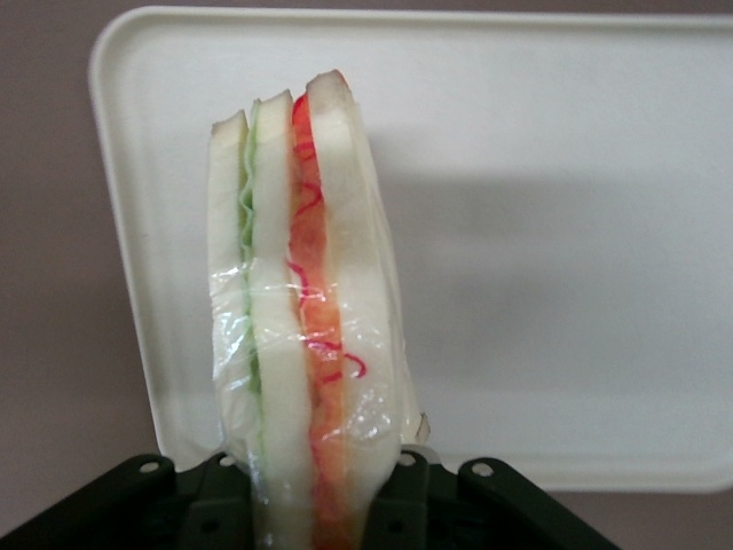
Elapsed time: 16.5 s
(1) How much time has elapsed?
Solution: 16.5 seconds
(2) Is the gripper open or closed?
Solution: Partly open, around an object
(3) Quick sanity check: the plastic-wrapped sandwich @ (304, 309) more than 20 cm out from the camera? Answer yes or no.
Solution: No.
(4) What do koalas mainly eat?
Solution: Eucalyptus leaves
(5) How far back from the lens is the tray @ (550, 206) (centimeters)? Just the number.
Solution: 23.2
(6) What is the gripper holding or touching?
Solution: A plastic-wrapped sandwich
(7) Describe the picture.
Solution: A black gripper holds a plastic-wrapped sandwich with green and orange-red fillings over a white tray on a brownish-grey surface.
